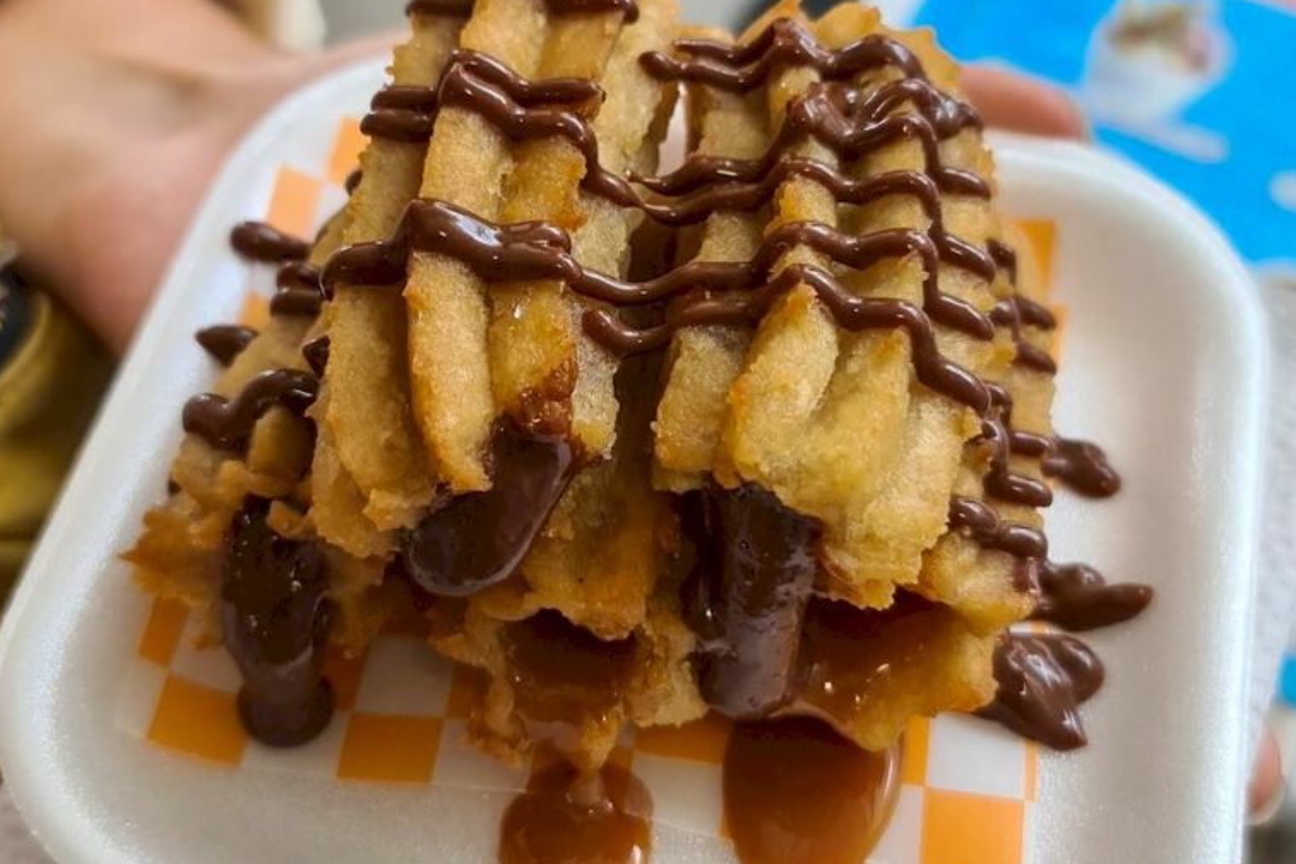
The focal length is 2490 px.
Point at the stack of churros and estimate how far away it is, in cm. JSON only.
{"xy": [644, 404], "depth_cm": 28.4}
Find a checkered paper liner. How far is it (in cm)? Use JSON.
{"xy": [433, 693], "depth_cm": 31.7}
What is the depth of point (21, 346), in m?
0.34
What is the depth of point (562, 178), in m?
0.28
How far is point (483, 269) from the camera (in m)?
0.27
